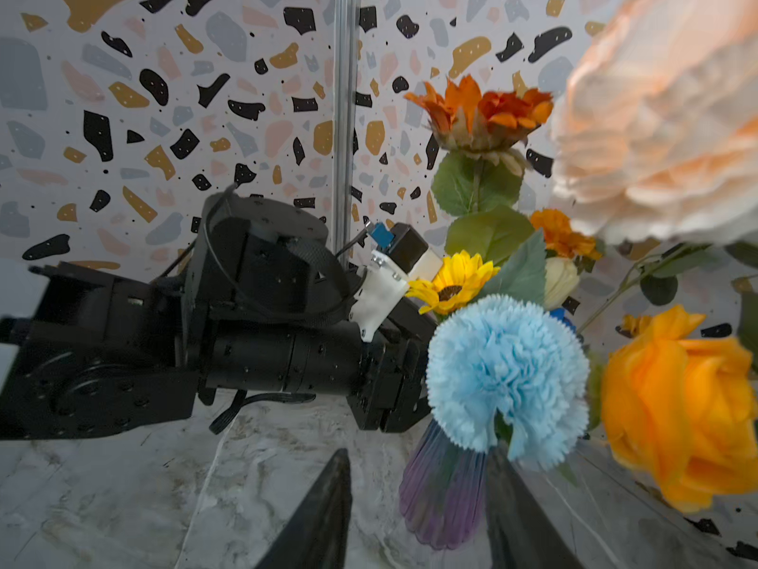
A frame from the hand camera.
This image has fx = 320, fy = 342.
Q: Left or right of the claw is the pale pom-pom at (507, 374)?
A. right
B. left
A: A
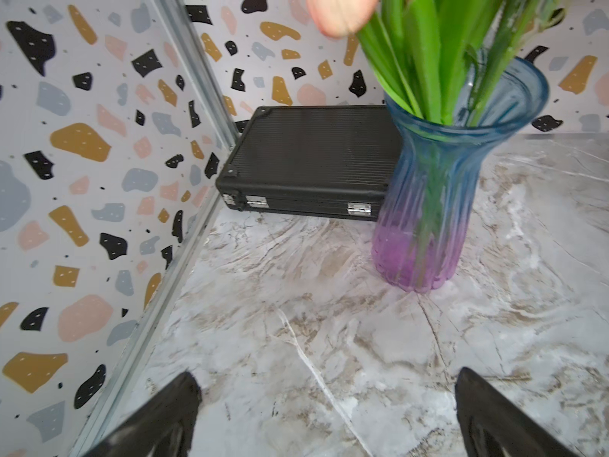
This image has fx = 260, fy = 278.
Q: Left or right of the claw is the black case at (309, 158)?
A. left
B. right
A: A
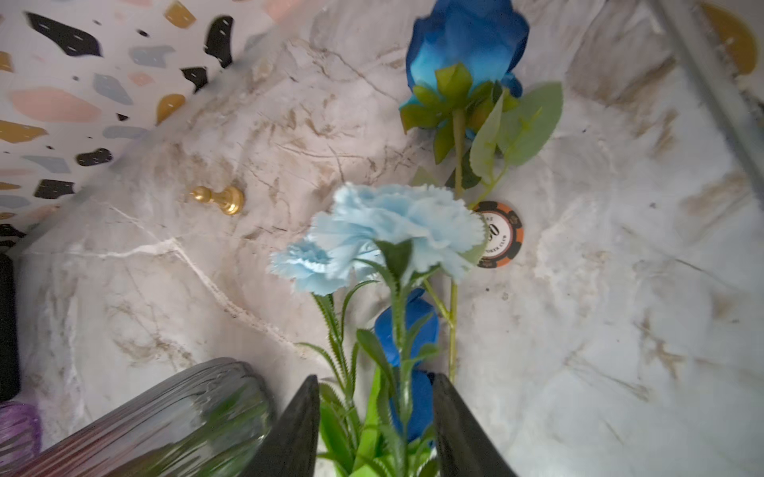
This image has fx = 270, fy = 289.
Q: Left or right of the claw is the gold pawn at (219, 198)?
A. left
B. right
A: A
